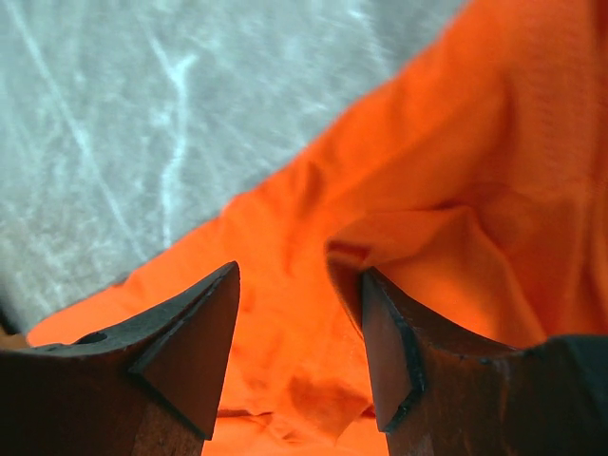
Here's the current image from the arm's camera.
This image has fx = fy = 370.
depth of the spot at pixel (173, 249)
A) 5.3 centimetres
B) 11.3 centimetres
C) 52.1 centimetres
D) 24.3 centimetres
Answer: D) 24.3 centimetres
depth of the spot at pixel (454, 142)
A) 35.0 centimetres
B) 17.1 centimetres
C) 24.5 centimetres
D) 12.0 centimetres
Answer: D) 12.0 centimetres
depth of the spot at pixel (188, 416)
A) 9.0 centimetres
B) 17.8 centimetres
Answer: A) 9.0 centimetres
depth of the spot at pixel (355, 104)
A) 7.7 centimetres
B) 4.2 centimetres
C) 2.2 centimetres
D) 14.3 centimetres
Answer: D) 14.3 centimetres
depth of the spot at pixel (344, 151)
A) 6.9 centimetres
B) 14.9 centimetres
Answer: B) 14.9 centimetres
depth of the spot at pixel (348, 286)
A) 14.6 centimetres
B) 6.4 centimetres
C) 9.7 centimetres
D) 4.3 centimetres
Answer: A) 14.6 centimetres
